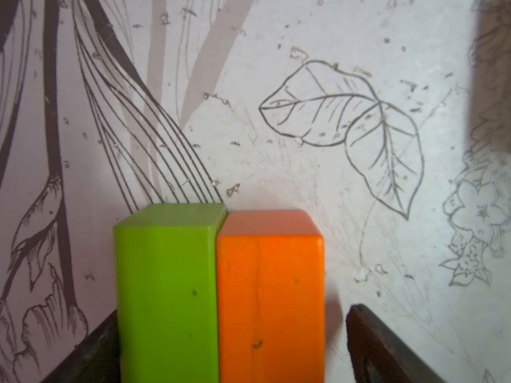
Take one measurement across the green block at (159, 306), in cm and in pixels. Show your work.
Physical size ≈ 2.9 cm
Edge pixels: (117, 306), (216, 306)
Apparent size = 216 - 117 = 99 px
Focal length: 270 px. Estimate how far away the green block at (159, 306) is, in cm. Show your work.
Distance from the camera = focal length · physical size / apparent size = 270 · 2.9 / 99 = 7.9 cm
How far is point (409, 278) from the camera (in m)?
0.10
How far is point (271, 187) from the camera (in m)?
0.10
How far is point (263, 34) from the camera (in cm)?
9.8
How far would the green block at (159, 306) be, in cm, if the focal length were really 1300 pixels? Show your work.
Distance from the camera = focal length · physical size / apparent size = 1300 · 2.9 / 99 = 38.1 cm
